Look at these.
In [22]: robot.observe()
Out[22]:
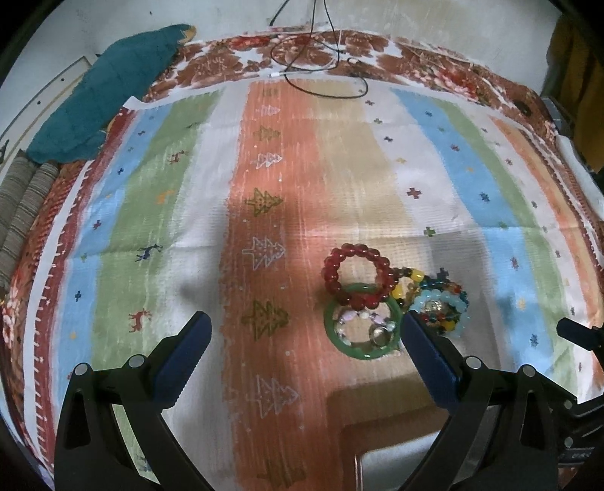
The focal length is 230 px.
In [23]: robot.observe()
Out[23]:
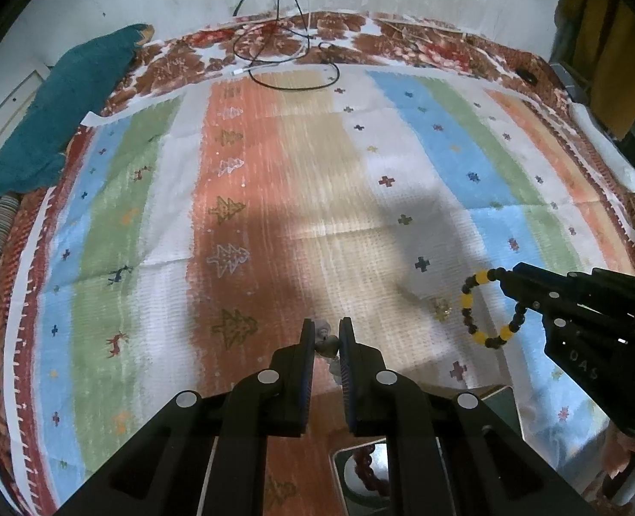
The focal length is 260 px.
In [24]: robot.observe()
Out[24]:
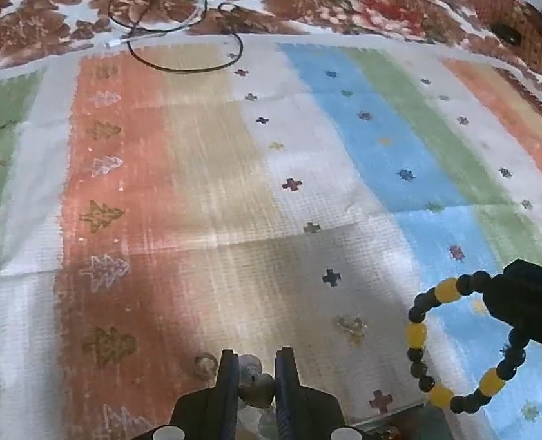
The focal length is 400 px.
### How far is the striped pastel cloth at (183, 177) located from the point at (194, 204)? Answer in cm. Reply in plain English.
distance from the striped pastel cloth at (183, 177) to the point at (194, 204) is roughly 4 centimeters

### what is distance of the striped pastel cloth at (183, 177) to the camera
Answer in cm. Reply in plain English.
The striped pastel cloth at (183, 177) is at a depth of 40 centimeters.

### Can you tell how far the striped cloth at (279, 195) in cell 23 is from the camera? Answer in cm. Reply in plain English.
Seen from the camera, the striped cloth at (279, 195) in cell 23 lies at a depth of 29 centimeters.

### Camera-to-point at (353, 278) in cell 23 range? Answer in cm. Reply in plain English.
Looking through the camera, the point at (353, 278) in cell 23 is about 25 centimeters away.

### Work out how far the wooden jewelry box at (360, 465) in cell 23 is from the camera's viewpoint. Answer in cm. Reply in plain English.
Looking through the camera, the wooden jewelry box at (360, 465) in cell 23 is about 17 centimeters away.

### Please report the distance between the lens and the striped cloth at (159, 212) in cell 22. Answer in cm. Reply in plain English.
From the look of it, the striped cloth at (159, 212) in cell 22 is 25 centimeters from the camera.

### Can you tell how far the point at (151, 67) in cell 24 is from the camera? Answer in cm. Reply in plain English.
The camera sees the point at (151, 67) in cell 24 at a depth of 53 centimeters.

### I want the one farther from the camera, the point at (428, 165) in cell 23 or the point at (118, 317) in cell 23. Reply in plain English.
Between the point at (428, 165) in cell 23 and the point at (118, 317) in cell 23, the object deeper in the scene is the point at (428, 165) in cell 23.

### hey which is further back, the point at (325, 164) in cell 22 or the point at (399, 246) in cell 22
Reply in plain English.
Between the point at (325, 164) in cell 22 and the point at (399, 246) in cell 22, the object deeper in the scene is the point at (325, 164) in cell 22.

